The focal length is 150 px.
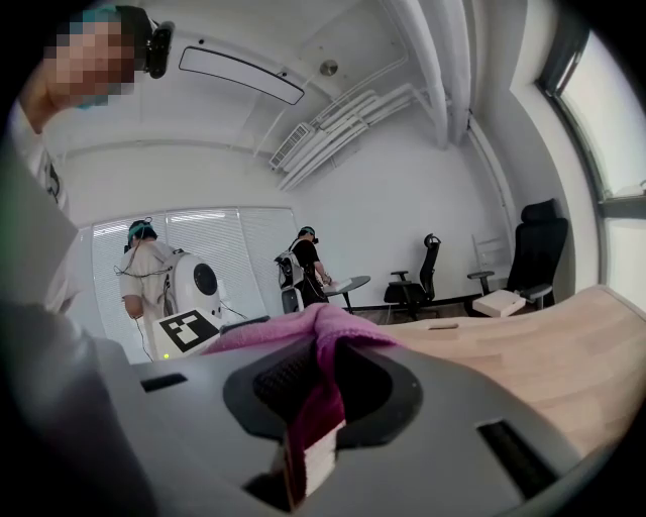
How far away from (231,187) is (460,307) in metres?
3.731

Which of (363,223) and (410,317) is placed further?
(363,223)

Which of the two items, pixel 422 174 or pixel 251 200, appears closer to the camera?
pixel 422 174

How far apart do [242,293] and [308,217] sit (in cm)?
186.0

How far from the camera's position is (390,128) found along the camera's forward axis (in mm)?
1719

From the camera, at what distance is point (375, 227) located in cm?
217.2

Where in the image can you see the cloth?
(304, 328)

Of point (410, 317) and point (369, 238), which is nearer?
point (410, 317)

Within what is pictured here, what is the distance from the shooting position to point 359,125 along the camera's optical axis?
65.23 inches

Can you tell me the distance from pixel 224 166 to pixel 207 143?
498mm

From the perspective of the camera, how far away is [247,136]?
6.322 ft

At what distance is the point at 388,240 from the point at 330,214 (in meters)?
1.121

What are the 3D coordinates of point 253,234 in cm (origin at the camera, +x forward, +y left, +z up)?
(228.9, 116.9, 37.5)

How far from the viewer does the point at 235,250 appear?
2.044m

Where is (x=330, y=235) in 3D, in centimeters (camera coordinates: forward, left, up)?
(272.5, -6.8, 40.4)

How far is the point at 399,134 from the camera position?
1.669m

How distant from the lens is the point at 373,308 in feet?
7.788

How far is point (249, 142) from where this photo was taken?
2.053 metres
